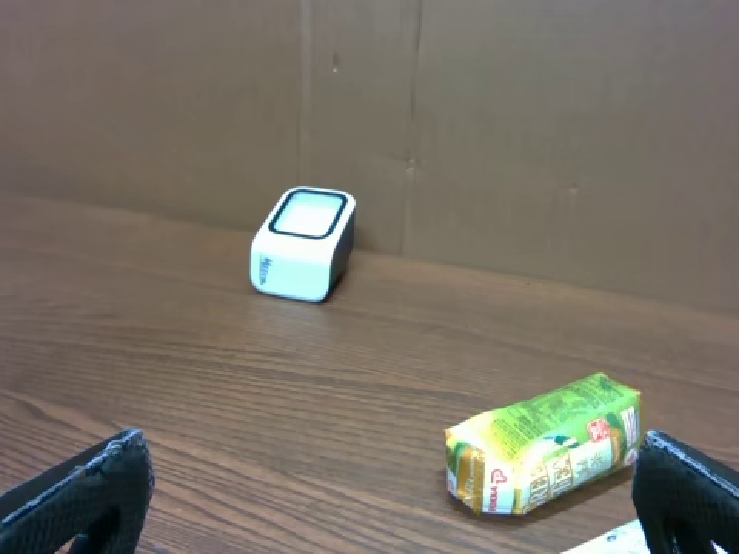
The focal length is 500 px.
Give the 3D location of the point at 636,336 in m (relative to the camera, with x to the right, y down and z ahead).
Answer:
(0.273, 0.061, 0.497)

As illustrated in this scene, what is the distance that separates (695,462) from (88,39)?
2.757 ft

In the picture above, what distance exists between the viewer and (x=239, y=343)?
0.46 m

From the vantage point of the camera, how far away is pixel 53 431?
0.35 m

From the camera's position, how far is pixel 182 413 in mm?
374

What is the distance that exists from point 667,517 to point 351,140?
0.59 meters

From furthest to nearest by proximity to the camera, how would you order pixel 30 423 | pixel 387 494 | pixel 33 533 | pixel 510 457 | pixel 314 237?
pixel 314 237 > pixel 30 423 > pixel 387 494 > pixel 510 457 > pixel 33 533

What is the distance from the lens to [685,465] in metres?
0.08

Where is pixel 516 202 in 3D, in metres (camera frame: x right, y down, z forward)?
(0.175, -0.089, 0.585)

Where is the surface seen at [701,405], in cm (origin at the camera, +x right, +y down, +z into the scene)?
(27.6, 10.7, 40.1)

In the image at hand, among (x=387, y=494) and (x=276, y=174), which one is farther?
(x=276, y=174)

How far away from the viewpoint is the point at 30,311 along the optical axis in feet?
1.63

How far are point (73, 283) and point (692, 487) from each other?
60.3cm

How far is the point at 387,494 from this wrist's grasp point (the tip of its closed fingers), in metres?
0.24

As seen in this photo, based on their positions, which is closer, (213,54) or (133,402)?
(133,402)

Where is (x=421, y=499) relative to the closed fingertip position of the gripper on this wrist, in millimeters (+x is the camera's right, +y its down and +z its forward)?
(29, 104, 214)

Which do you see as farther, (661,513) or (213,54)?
(213,54)

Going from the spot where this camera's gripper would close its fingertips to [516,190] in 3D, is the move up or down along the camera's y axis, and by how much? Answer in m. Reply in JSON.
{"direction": "up", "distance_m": 0.137}

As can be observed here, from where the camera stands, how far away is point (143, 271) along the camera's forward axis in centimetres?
58.5

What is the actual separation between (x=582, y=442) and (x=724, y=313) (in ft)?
1.24

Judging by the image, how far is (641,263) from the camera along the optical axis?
56.3 centimetres

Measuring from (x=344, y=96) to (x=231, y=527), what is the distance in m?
0.48

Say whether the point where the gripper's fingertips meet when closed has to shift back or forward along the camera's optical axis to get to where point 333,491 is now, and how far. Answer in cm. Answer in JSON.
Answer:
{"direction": "forward", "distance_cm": 21.9}

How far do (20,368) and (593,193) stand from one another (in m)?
0.58

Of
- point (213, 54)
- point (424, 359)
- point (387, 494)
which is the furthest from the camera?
point (213, 54)

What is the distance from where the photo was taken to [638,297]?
57.4 centimetres

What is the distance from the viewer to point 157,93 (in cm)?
69.3
